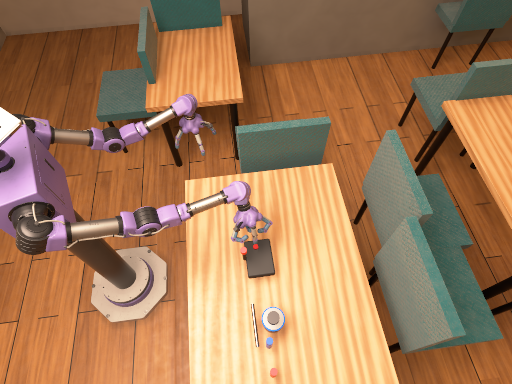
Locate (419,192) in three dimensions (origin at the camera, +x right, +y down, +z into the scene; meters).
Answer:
(0.757, 0.002, 1.584)

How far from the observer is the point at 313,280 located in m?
1.622

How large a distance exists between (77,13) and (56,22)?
11.05 inches

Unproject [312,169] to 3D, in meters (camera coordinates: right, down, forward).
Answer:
(0.323, -0.128, 1.953)

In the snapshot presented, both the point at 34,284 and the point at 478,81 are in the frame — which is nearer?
the point at 478,81

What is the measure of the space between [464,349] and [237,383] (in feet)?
5.185

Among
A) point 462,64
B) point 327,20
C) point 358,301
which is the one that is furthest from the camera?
point 462,64

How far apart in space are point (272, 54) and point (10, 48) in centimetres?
291.6

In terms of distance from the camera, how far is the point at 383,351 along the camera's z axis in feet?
4.783

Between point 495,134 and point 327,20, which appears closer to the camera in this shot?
point 495,134

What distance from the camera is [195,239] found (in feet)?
5.714

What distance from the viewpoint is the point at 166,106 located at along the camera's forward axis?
2.271 metres

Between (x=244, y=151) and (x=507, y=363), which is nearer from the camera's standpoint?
(x=244, y=151)

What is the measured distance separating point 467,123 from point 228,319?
1.858m

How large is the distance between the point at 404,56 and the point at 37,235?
12.221 ft

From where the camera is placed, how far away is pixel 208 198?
142.9 centimetres

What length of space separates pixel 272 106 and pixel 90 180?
174.8 centimetres

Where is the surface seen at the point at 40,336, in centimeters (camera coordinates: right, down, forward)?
(-140.4, 94.1, 222.9)

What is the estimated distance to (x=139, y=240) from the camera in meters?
2.569

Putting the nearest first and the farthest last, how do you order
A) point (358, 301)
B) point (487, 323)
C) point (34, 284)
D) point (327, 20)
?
point (358, 301) → point (487, 323) → point (34, 284) → point (327, 20)

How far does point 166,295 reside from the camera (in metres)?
2.350

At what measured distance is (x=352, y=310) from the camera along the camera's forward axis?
154.7 cm

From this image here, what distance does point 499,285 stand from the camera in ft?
6.610
